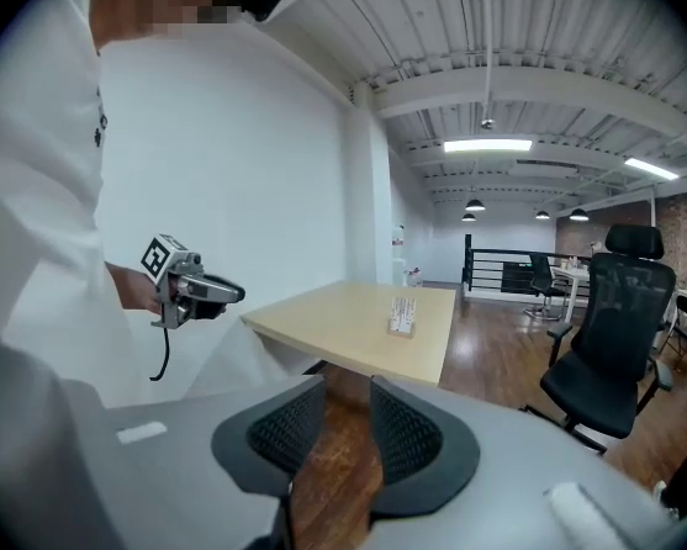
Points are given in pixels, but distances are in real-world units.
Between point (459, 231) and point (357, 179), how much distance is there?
459.0 centimetres

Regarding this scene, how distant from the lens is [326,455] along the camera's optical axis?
75.3 centimetres

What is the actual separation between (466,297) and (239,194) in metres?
3.968

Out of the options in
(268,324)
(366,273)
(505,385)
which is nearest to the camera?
(268,324)

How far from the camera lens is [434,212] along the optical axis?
5.265 metres

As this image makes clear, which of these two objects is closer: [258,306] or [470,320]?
[258,306]

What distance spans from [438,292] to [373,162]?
140.2 cm

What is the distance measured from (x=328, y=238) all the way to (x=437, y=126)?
9.010ft

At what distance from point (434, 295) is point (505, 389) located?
99.9 centimetres

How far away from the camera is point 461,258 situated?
501.6cm

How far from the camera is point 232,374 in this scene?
891mm

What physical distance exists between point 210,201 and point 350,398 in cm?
150.7

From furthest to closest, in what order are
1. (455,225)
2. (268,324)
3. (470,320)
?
1. (455,225)
2. (470,320)
3. (268,324)

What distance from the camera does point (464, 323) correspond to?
2.226 meters

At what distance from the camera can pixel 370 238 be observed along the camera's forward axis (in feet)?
5.908

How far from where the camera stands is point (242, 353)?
0.955 metres

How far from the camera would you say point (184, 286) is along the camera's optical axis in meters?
0.257

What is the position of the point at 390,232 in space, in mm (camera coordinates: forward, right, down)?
(2098, 539, -495)

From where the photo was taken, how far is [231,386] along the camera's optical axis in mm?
878

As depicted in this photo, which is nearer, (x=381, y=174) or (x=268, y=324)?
(x=268, y=324)

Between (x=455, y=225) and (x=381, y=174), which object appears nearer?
(x=381, y=174)

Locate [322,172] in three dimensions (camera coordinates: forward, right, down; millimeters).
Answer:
(1485, -180, -878)

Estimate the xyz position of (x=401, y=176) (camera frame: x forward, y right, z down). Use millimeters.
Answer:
(3251, 1085, -1871)
